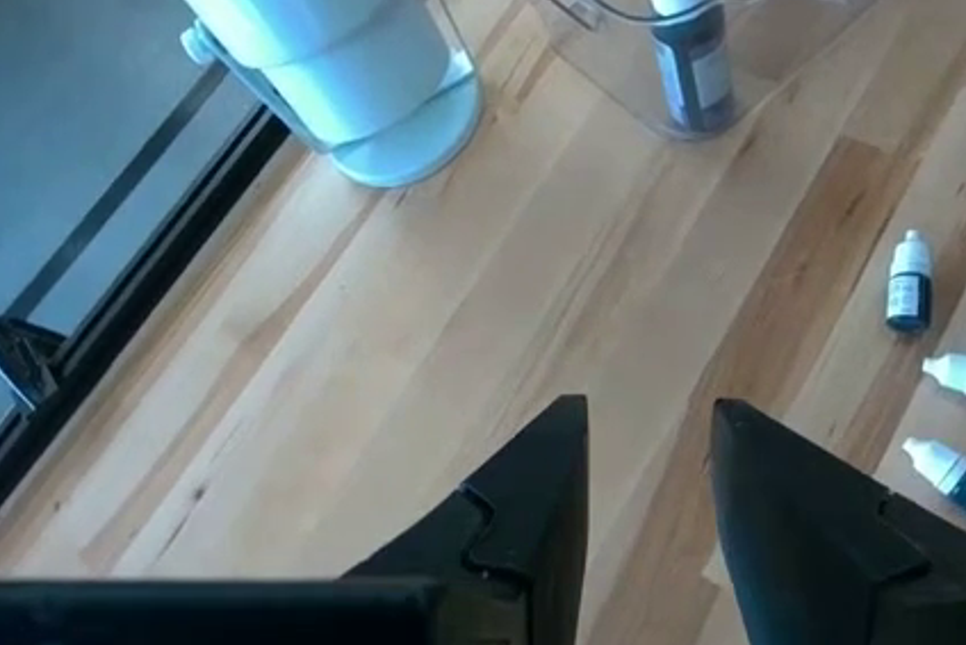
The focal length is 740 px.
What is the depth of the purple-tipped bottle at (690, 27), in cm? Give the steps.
Real size ≈ 3.3 cm
Endpoints: (652, 32), (722, 24)
Apparent size = √((722 - 652)² + (32 - 24)²) = 70 px
Distance from the camera = focal length × real size / apparent size = 740 × 3.3 / 70 = 34.9 cm
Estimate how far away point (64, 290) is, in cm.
166.9
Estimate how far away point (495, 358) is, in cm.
38.7
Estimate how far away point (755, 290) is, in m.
0.37
